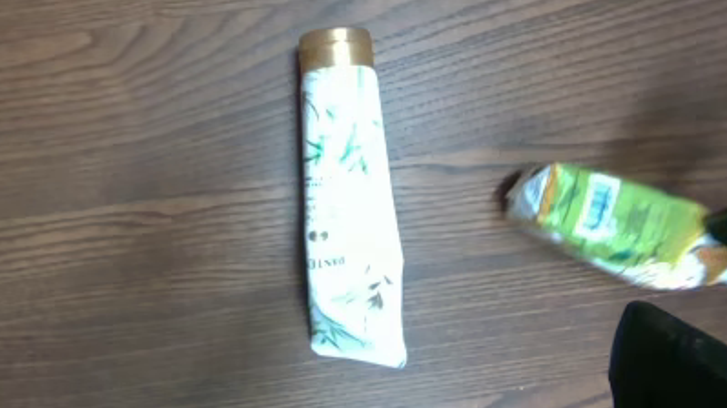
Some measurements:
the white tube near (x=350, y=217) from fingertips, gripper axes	Right 4 cm; down 13 cm; forward 22 cm.
